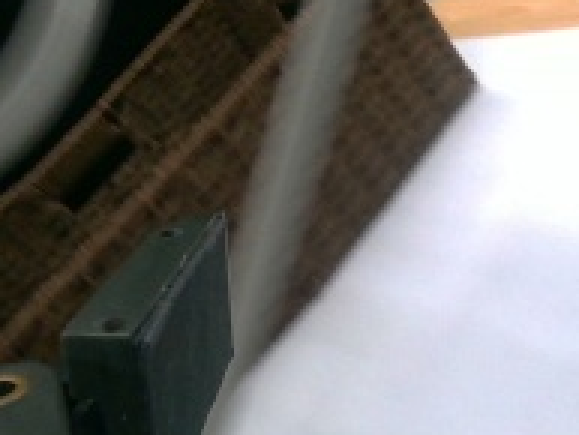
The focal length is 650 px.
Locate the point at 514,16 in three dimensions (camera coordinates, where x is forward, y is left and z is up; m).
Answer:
(0.511, -0.183, 0.163)

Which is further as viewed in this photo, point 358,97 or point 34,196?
point 34,196

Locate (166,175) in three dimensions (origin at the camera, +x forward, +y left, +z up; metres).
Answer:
(0.339, 0.060, 0.021)

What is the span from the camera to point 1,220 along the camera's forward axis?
0.547 metres

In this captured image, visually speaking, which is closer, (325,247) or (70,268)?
(70,268)

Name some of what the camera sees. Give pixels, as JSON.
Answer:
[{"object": "blurred hanger", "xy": [316, 94]}]

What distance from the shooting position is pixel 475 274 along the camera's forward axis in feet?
1.056

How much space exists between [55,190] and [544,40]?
399 mm

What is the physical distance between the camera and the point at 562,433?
23.7 centimetres

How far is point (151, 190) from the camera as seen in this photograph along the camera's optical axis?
0.337 metres

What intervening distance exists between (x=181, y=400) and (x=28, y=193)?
513 millimetres

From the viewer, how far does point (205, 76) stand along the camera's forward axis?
60.4 centimetres

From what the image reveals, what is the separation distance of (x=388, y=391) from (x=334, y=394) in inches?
1.30

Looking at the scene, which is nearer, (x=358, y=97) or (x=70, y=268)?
(x=70, y=268)

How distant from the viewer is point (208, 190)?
1.155 feet

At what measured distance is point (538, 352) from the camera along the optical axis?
26.8 cm

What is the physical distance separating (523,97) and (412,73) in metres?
0.071

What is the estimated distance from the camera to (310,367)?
355 millimetres
